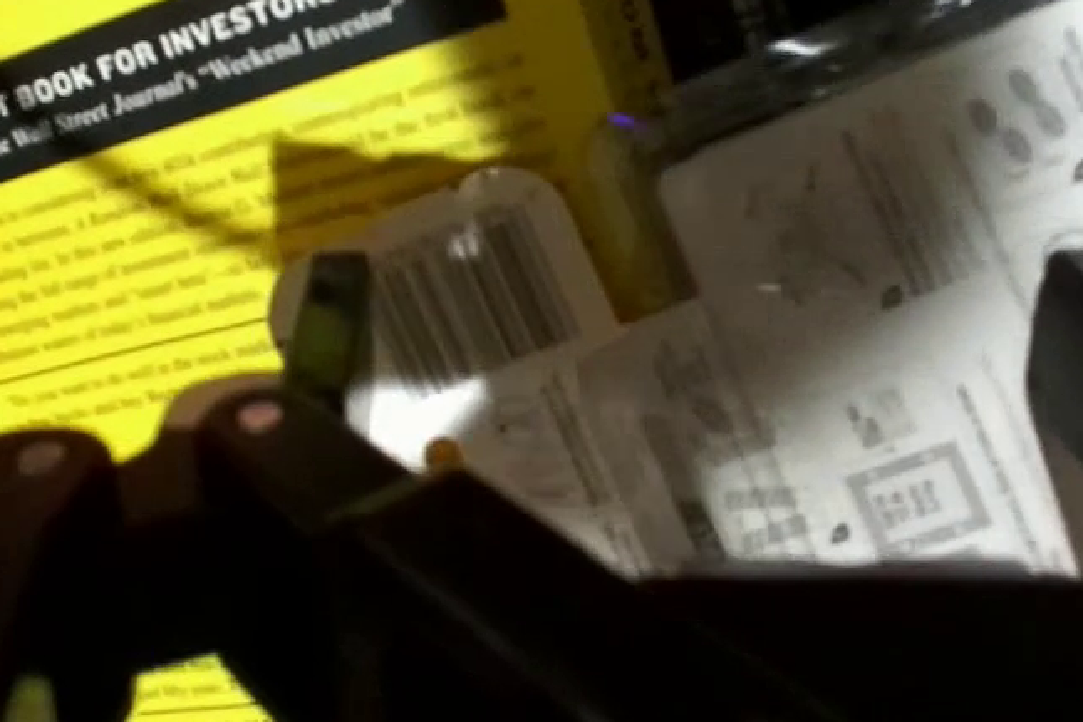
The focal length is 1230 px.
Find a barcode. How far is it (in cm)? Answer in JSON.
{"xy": [468, 293], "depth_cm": 18.4}
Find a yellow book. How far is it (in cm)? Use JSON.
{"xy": [349, 25], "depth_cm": 18.5}
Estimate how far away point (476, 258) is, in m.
0.183
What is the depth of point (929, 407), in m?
0.175
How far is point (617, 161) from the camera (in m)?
0.180
